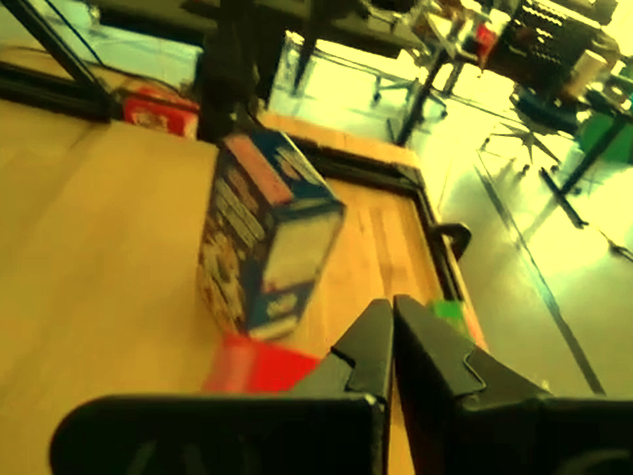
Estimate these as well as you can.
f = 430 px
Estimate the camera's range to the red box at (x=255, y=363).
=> approx. 14 cm
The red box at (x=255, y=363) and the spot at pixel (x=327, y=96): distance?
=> approx. 331 cm
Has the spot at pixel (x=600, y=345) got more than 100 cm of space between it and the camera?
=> yes
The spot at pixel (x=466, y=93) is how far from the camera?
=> approx. 406 cm
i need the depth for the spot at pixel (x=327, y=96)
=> approx. 325 cm
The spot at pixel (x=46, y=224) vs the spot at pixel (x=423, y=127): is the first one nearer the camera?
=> yes
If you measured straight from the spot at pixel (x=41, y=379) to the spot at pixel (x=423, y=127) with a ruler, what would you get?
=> approx. 367 cm
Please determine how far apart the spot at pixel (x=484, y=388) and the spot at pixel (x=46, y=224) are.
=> approx. 34 cm
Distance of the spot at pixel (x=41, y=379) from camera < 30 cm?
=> yes
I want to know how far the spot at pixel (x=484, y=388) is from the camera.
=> approx. 6 cm
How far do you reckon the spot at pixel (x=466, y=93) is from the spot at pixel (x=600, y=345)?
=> approx. 281 cm
